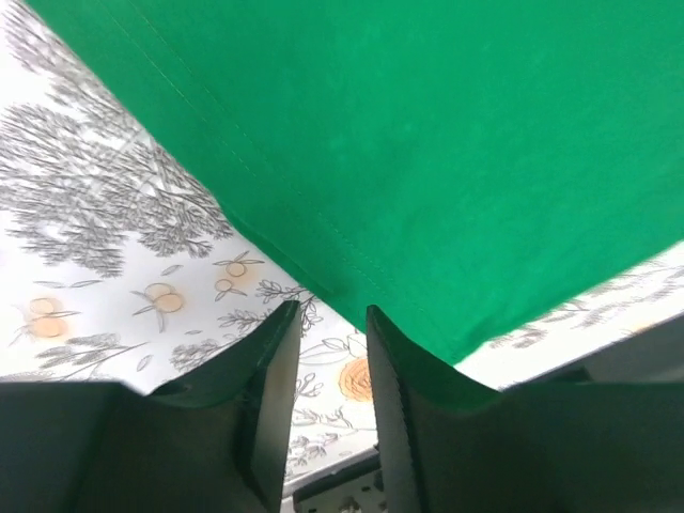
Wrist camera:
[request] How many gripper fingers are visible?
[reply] Two
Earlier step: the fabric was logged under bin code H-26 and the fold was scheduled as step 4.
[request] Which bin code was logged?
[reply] Bin code H-26
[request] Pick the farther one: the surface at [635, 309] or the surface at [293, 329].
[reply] The surface at [635, 309].
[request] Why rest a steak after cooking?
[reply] To keep it juicy
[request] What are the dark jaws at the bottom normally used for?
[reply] Grasping
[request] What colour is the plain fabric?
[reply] The plain fabric is green.
